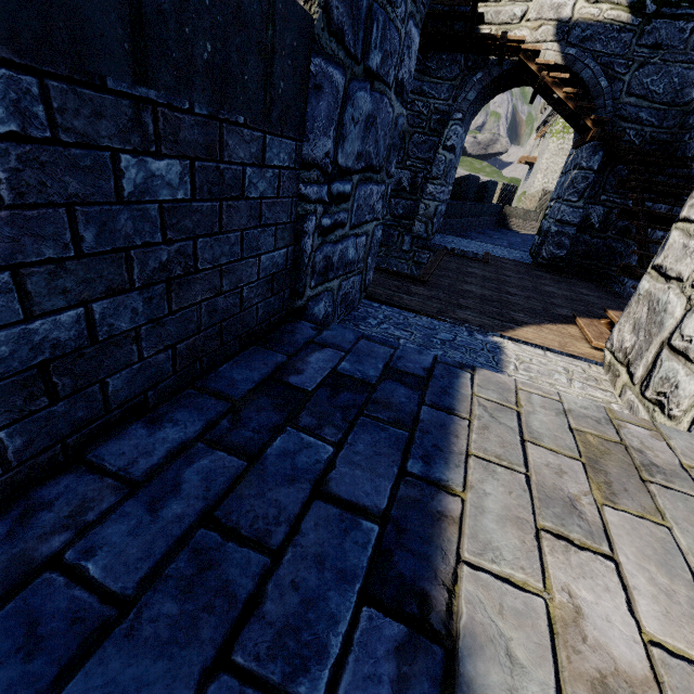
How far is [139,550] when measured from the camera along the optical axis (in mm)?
984

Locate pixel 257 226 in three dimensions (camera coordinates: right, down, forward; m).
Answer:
(-0.48, -0.65, 1.87)

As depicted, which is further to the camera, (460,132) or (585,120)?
(460,132)

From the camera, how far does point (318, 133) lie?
6.91ft

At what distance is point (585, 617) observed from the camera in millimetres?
1041

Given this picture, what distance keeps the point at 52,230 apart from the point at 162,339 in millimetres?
586

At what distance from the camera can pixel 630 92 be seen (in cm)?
721

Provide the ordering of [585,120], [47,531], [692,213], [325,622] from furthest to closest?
[585,120] > [692,213] > [47,531] > [325,622]

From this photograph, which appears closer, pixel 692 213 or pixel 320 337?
pixel 320 337

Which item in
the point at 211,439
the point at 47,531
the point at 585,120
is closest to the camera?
the point at 47,531

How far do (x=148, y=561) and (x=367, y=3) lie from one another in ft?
10.1

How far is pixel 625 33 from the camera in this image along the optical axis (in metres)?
6.91

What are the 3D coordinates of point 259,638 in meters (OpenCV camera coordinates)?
(-0.22, 0.73, 0.87)

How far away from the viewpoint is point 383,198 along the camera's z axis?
3.87 metres

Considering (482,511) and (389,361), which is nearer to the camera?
(482,511)

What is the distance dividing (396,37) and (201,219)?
2.57 m

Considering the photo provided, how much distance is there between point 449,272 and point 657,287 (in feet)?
12.0

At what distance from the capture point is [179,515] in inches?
43.1

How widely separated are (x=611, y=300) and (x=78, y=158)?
8345 millimetres

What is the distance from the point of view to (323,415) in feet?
5.47

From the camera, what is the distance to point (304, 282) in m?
2.56

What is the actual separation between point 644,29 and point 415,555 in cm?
1056

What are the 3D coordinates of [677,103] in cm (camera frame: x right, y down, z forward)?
(668, -492, 702)
